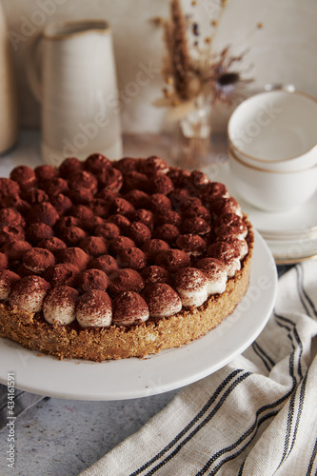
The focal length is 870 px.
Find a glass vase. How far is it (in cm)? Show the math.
Position in the image: (193, 136)
Edge pixels: (185, 168), (203, 96)
Size in pixels = sqrt((203 - 185)**2 + (168 - 96)**2) = 74 px
Physical size ~ 10.5 cm
Distance = focal length * physical size / size in pixels = 870 * 10.5 / 74 = 123.4 cm
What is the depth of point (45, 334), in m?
0.859
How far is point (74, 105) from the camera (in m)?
1.172
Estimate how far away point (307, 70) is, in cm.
125.6
